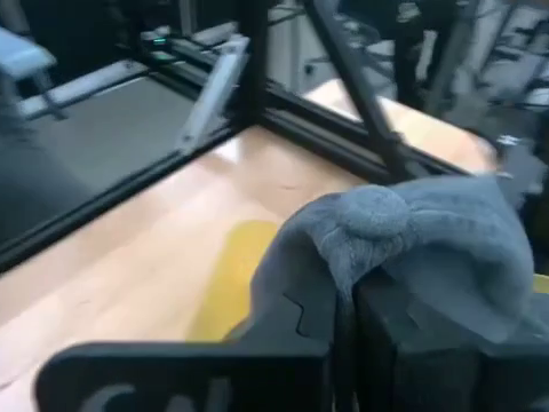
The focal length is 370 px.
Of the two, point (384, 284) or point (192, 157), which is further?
point (192, 157)

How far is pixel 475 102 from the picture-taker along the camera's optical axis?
78.50 inches

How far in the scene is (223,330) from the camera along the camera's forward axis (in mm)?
294

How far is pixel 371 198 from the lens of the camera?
9.4cm

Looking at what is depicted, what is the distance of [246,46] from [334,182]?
186 millimetres

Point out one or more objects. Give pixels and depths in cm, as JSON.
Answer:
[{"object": "cloth", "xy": [410, 234], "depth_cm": 9.2}]

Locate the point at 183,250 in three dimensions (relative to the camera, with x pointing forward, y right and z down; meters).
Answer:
(0.353, -0.085, 0.041)

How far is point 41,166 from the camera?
2.082 feet

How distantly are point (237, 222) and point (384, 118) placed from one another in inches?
7.33

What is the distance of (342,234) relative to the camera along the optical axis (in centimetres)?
9.1

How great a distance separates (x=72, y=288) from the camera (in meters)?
0.32

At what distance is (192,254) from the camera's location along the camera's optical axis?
35.1 centimetres

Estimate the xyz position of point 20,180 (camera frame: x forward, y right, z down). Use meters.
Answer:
(0.600, -0.399, -0.040)

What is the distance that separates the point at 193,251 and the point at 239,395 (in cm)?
32.6

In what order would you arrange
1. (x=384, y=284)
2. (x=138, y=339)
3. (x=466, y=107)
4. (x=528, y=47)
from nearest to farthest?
(x=384, y=284)
(x=138, y=339)
(x=466, y=107)
(x=528, y=47)

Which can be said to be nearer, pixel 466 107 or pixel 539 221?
pixel 539 221

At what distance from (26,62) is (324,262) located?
76.1 cm

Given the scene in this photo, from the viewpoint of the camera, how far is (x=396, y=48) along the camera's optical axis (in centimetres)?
169.9
